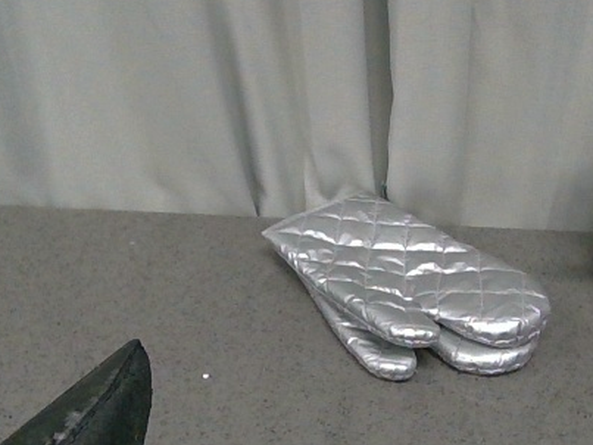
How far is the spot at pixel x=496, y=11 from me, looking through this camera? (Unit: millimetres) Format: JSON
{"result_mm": 562}
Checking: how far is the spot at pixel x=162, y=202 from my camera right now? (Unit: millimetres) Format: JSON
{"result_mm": 720}
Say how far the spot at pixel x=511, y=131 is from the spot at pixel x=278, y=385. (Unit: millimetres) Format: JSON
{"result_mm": 368}
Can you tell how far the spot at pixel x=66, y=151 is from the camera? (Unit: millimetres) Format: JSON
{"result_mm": 694}
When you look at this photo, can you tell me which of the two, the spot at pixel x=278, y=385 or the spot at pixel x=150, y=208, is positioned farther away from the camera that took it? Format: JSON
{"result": "spot at pixel x=150, y=208"}
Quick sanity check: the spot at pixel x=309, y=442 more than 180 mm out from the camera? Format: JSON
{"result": true}
